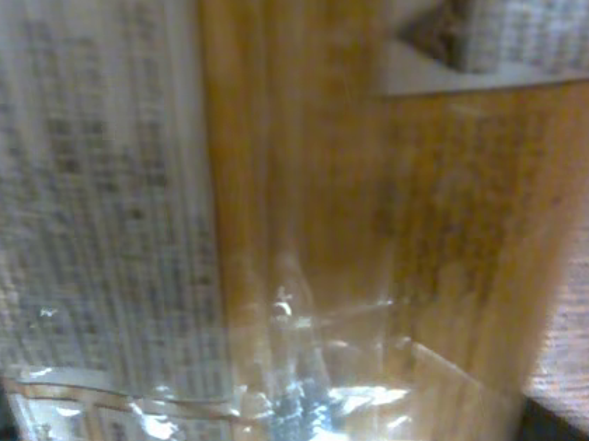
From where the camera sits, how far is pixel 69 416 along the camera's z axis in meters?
0.060

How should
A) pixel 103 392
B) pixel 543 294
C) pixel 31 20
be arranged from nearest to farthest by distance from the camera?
pixel 31 20, pixel 103 392, pixel 543 294

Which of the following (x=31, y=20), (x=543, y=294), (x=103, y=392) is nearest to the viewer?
(x=31, y=20)

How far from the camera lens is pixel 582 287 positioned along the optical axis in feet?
0.294

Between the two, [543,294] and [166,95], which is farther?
[543,294]

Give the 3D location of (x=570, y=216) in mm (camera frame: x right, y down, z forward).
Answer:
(47, -1, 82)

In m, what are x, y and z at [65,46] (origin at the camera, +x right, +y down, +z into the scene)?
(-0.020, -0.015, 0.038)

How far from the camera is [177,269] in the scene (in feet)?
0.159

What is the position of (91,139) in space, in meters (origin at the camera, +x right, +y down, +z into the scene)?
(-0.019, -0.008, 0.042)

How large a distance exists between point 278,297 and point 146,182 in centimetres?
1.9

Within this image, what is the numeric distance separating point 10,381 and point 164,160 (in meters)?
0.043

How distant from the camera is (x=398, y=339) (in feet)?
0.190

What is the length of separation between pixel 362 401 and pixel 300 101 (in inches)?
1.55

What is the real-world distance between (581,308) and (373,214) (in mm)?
64

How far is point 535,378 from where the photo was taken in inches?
3.90

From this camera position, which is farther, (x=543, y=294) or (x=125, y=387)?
(x=543, y=294)

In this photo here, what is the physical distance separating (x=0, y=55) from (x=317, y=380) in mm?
49

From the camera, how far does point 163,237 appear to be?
0.047 m

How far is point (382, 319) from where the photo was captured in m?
0.056

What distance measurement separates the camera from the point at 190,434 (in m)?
0.060

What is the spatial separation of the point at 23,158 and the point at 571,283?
92mm

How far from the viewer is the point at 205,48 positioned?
0.039 metres

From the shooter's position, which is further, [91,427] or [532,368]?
[532,368]
